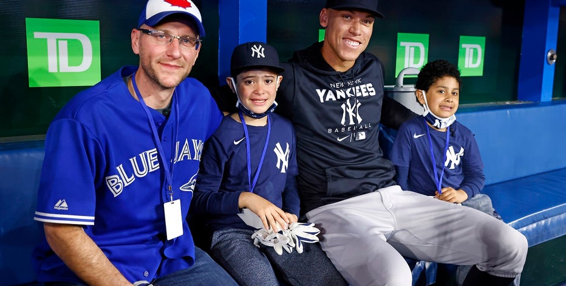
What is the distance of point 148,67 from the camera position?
151 centimetres

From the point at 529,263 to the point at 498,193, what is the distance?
0.40 meters

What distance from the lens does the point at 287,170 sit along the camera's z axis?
2.07m

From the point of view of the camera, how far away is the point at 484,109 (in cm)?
321

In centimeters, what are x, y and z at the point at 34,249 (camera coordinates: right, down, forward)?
(-71, 30, 153)

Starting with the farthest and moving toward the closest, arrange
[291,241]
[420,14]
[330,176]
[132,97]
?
[420,14]
[330,176]
[291,241]
[132,97]

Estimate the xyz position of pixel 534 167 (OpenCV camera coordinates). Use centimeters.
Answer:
(162, 16, 345)

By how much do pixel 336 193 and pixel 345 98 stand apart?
0.39 m

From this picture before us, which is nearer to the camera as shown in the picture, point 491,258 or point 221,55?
point 491,258

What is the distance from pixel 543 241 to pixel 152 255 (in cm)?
211

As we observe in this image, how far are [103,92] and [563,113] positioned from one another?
324cm

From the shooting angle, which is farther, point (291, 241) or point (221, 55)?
point (221, 55)

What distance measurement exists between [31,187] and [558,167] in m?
3.30

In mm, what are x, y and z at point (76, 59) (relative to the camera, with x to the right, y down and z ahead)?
(-849, -343, 2203)

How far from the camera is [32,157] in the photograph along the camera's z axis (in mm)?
1818

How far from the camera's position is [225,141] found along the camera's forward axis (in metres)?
1.91

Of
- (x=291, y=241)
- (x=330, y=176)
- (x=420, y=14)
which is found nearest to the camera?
(x=291, y=241)

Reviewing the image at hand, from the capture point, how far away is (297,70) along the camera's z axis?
216 centimetres

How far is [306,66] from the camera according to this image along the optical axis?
7.19 ft

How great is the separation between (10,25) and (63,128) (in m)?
0.93

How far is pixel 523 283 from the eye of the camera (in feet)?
8.58

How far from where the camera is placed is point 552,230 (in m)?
2.77
